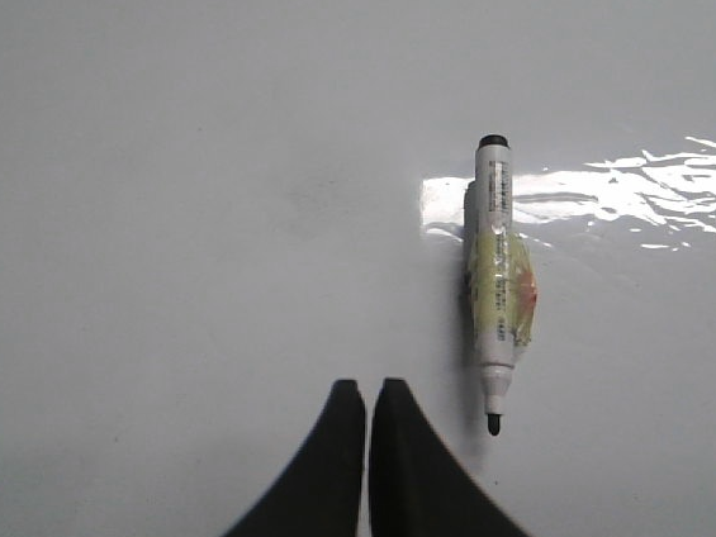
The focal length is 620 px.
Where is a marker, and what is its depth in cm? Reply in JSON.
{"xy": [499, 265], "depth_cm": 25.6}
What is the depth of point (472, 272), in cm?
26.3
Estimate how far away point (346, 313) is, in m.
0.277
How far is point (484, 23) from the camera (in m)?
0.338
